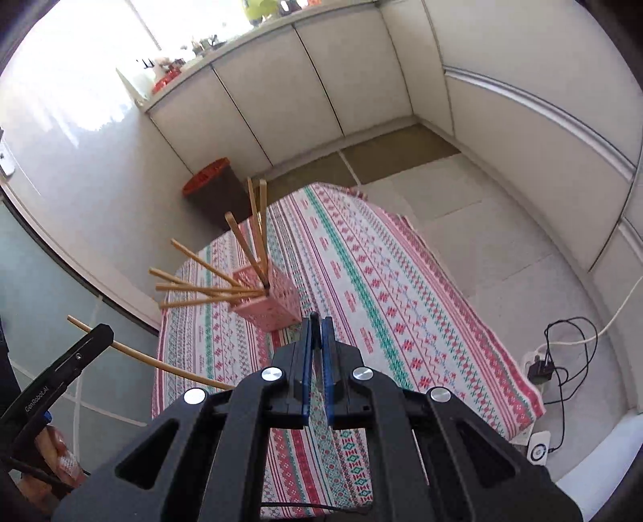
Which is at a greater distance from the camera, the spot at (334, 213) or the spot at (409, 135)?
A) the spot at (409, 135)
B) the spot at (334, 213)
A
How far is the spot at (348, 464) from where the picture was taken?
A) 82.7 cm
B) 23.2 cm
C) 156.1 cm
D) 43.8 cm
B
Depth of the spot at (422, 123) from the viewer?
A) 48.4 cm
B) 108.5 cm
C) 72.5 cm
B
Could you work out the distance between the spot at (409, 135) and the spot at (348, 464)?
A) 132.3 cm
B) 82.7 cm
A
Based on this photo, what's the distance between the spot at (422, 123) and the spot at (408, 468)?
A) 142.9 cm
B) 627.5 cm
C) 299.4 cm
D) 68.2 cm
A
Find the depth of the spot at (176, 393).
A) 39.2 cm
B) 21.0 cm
A
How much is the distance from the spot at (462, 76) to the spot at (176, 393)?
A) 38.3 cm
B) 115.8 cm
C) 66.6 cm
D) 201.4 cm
B
